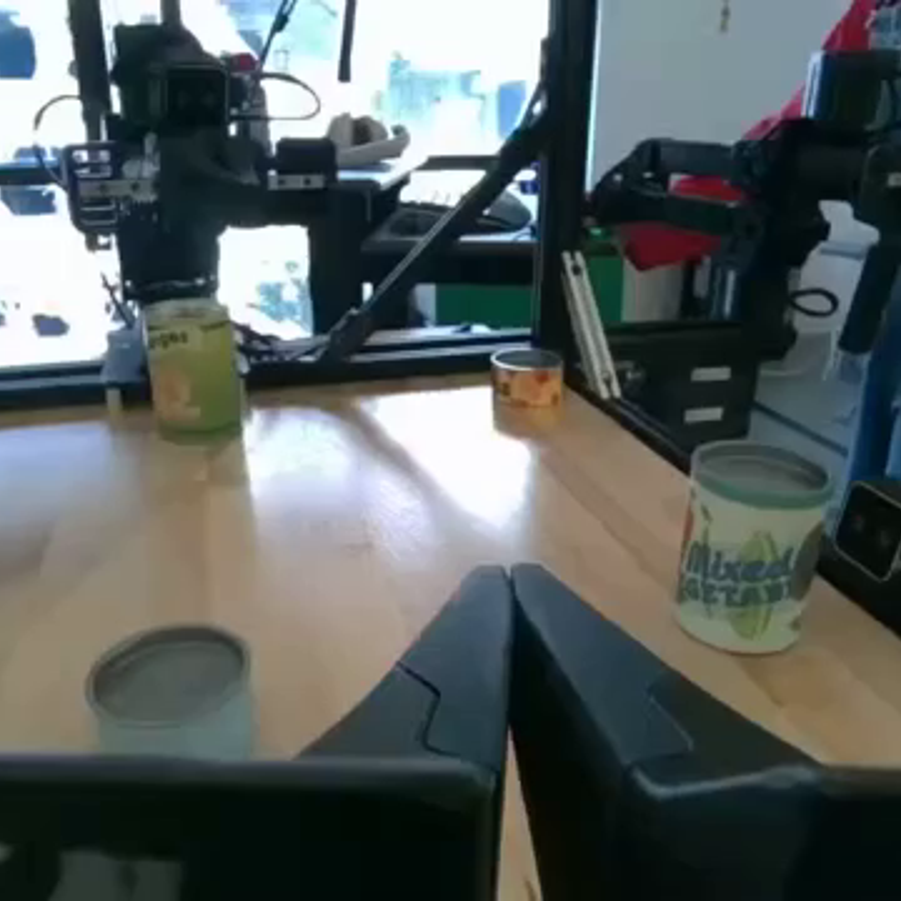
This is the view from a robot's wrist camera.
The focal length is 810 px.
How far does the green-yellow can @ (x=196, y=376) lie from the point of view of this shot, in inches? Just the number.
23.9

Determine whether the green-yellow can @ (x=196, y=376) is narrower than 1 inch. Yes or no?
No

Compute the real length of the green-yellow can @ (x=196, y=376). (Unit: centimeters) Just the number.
10.6

